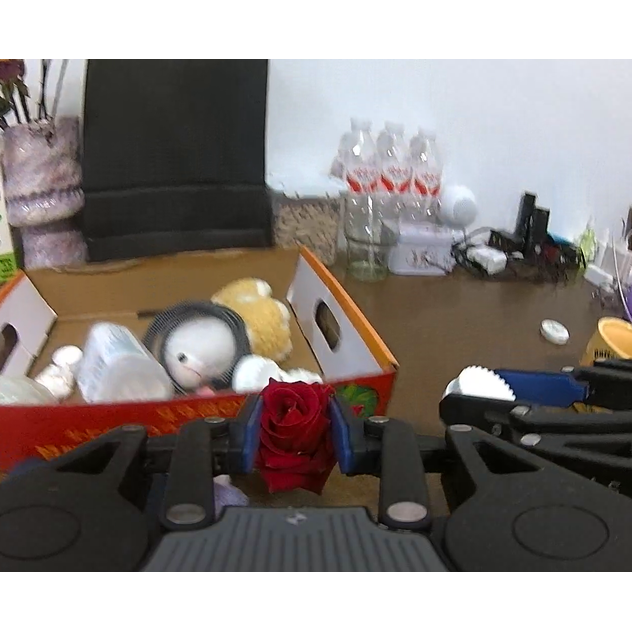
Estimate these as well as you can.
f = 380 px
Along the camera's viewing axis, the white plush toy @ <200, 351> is 28.8 centimeters out.
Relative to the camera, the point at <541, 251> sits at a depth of 70.1 centimeters.
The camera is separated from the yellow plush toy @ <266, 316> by 31.5 centimeters.
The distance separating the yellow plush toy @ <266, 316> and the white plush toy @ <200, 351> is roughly 6.3 centimeters.
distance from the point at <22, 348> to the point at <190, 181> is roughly 29.9 centimeters
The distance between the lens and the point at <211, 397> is 19.9 centimeters.
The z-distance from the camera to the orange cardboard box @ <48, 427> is 17.8 centimeters.
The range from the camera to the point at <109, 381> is 21.5 centimeters.
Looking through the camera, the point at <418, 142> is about 59.1 centimeters away.
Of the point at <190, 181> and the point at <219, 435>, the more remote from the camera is the point at <190, 181>.
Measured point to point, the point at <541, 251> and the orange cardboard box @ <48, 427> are 85.5 centimeters apart.
